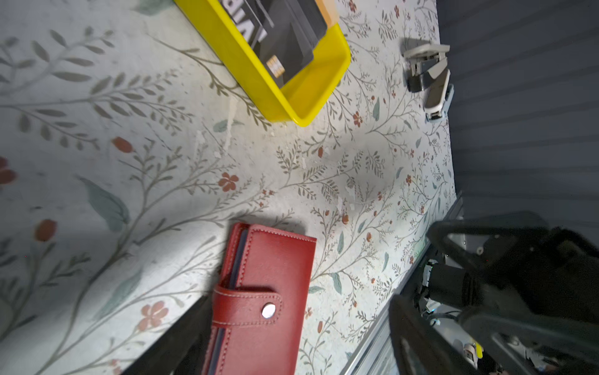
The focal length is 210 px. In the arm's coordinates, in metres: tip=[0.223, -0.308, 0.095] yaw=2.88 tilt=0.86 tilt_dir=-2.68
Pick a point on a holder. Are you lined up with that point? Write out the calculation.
Holder: at (262, 299)
Going straight down, the gripper lands at: (240, 273)
Offset right in the image: about 0.014 m
Offset up in the image: about -0.018 m
Image right, in the arm's axes = (cos(yaw), sin(yaw)) = (cos(2.88), sin(2.88)) = (-0.966, 0.259)
Image up, in the arm's axes = (-sin(yaw), cos(yaw)) = (-0.259, -0.966)
Move = offset right * image right + offset up * image up = 0.014 * (-0.966, 0.259) + (-0.018) * (-0.259, -0.966) = (-0.009, 0.021) m
New position = tip + move = (0.223, -0.308) + (-0.009, 0.021) = (0.214, -0.287) m
Distance to move = sqrt((-0.009)^2 + 0.021^2) = 0.023 m
Lined up (within 0.02 m)? 0.023 >= 0.02, so no
